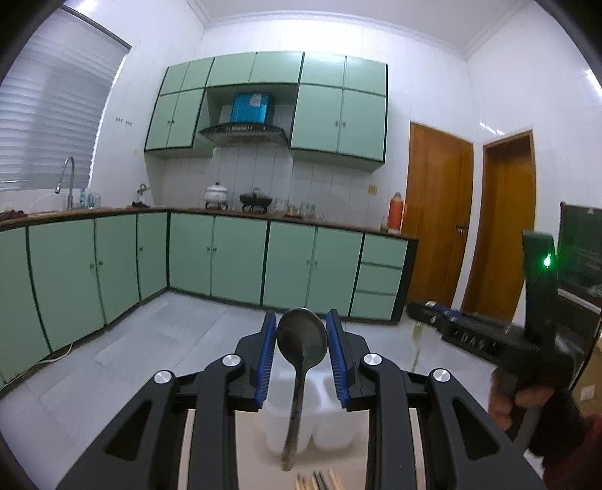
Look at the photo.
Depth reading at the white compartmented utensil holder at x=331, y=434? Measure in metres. 0.26 m
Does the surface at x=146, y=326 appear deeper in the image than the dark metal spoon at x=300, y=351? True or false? true
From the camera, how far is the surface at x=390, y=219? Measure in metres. 1.87 m
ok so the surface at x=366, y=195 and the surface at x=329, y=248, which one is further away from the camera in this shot the surface at x=366, y=195
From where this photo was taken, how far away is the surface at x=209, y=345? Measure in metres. 1.28 m
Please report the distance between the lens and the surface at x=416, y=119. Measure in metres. 1.95 m
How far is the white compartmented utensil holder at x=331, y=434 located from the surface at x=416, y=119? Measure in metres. 2.70 m
